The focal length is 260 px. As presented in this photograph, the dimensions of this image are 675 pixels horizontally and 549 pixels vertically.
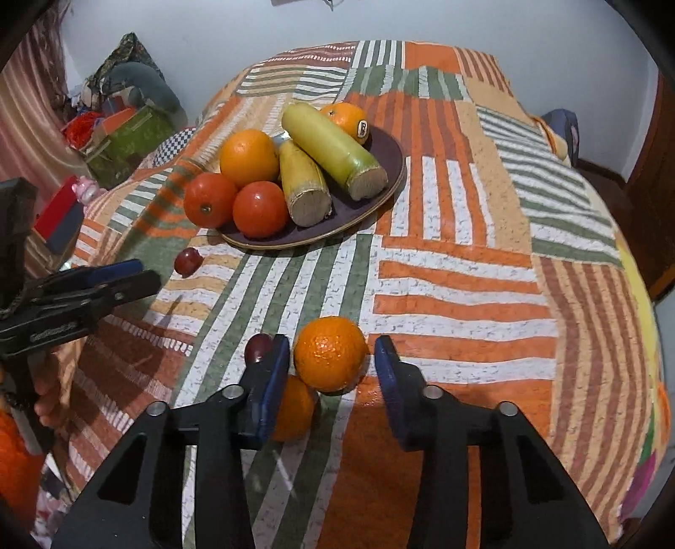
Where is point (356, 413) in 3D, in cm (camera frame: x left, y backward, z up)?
(-1.3, -11.6, -6.5)

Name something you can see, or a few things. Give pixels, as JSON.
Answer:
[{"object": "grape", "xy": [258, 347]}]

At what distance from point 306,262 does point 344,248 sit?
2.8 cm

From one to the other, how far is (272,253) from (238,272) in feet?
0.098

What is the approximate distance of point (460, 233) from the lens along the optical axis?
16.6 cm

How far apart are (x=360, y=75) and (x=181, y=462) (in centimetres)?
52.0

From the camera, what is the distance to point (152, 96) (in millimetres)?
924

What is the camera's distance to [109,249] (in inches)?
10.43

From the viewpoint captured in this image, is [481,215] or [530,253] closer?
[530,253]

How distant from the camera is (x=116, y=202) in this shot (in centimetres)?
28.6

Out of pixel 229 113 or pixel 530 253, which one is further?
pixel 229 113

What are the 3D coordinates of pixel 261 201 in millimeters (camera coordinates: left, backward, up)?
(51, -182, 58)

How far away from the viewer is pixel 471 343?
0.121 m

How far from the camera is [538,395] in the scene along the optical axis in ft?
0.309

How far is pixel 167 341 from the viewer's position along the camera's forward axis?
16.6cm

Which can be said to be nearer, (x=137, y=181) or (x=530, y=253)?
(x=530, y=253)

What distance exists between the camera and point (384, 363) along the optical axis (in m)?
0.099

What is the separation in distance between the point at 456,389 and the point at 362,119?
0.238 metres
